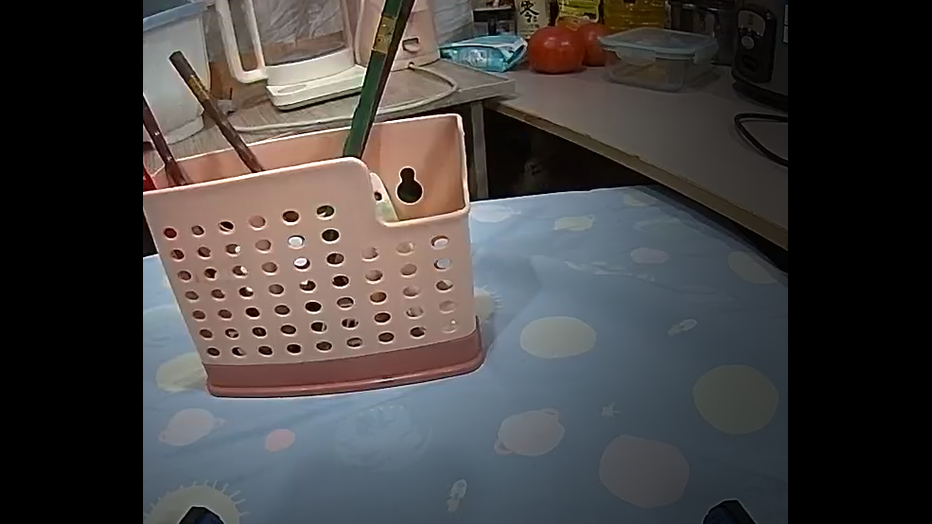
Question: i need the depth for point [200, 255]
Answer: 12.4 in.

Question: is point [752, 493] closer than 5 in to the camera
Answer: No.

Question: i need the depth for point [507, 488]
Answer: 11.0 in.

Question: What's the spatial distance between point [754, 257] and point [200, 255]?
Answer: 16.9 in.

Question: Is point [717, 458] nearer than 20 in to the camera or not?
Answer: Yes.

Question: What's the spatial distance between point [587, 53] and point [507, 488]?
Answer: 31.8 in.

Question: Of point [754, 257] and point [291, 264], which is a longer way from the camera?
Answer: Point [754, 257].

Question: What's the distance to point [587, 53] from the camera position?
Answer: 36.1 in.

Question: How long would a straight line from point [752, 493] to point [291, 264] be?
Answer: 10.8 in.

